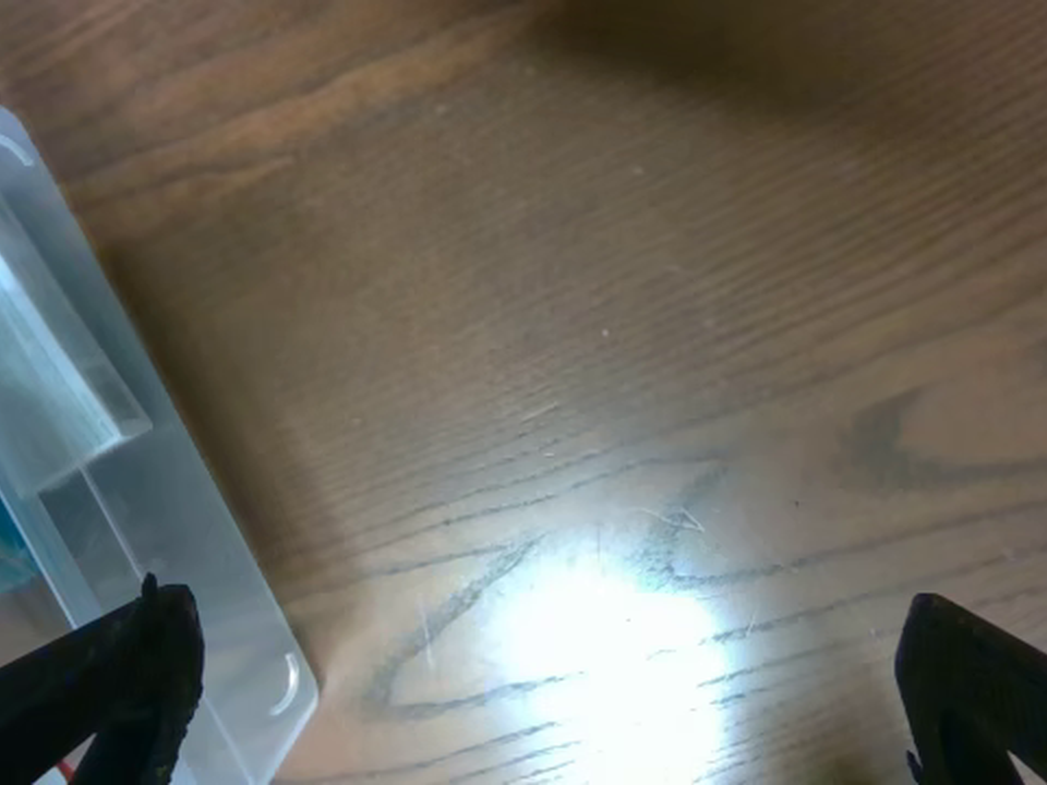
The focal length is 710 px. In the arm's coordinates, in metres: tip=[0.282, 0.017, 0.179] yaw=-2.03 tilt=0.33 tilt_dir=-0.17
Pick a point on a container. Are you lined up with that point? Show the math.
Container: pixel (3, 302)
Going straight down, the gripper lands at: (596, 425)
Offset right in the image: about -0.228 m
Offset up in the image: about 0.048 m
Image right, in the arm's axes = (cos(yaw), sin(yaw)) = (cos(-2.03), sin(-2.03)) = (-0.443, -0.896)
Image up, in the arm's axes = (-sin(yaw), cos(yaw)) = (0.896, -0.443)
Move = offset right * image right + offset up * image up = -0.228 * (-0.443, -0.896) + 0.048 * (0.896, -0.443) = (0.144, 0.183) m
Target = tip + move = (0.282, 0.017) + (0.144, 0.183) = (0.426, 0.200) m
Length of the move = sqrt(0.144^2 + 0.183^2) = 0.233 m
Lined up (within 0.02 m)? 0.233 >= 0.02, so no
